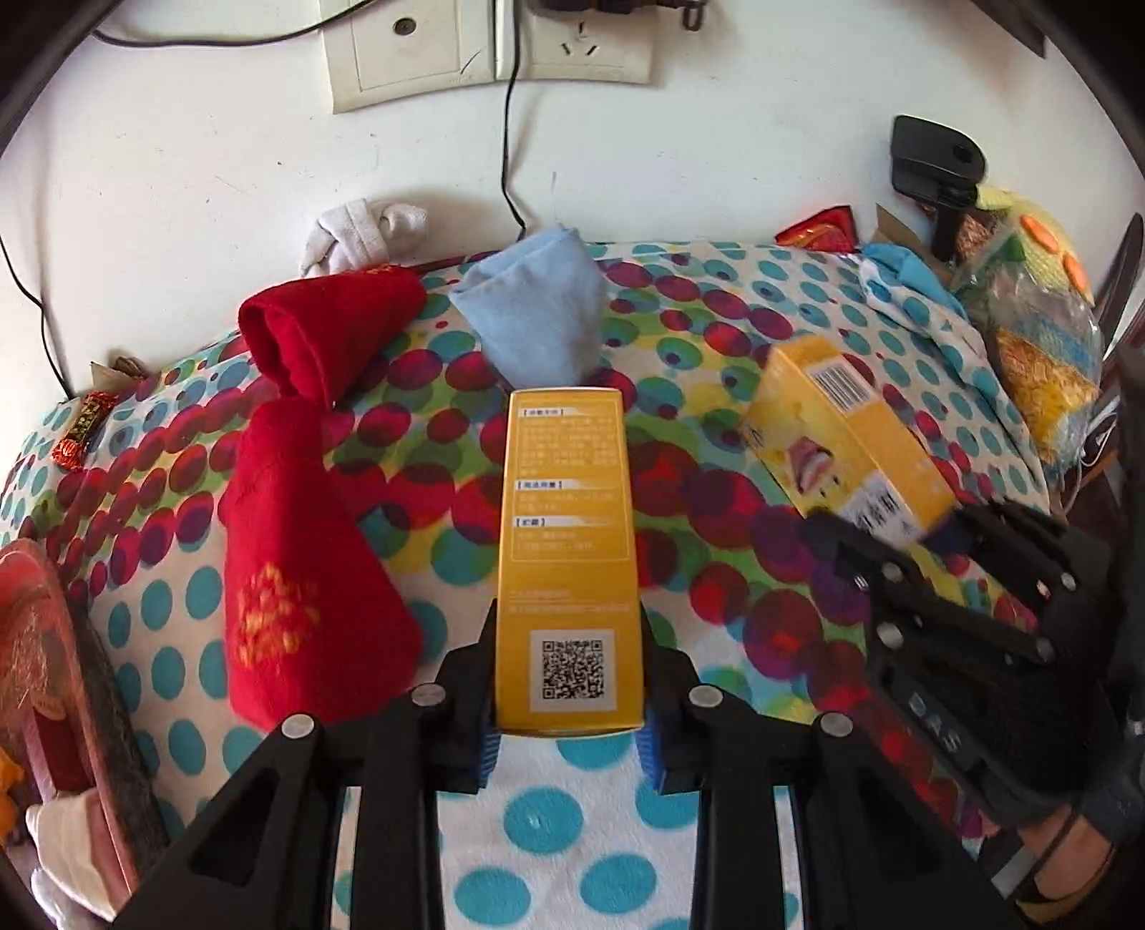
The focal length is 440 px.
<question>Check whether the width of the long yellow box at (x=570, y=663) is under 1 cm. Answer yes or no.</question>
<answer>no</answer>
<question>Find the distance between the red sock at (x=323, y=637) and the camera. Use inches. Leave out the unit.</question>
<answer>3.7</answer>
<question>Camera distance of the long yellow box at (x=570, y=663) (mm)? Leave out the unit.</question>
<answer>80</answer>
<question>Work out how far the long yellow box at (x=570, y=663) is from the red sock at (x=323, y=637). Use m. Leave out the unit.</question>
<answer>0.063</answer>
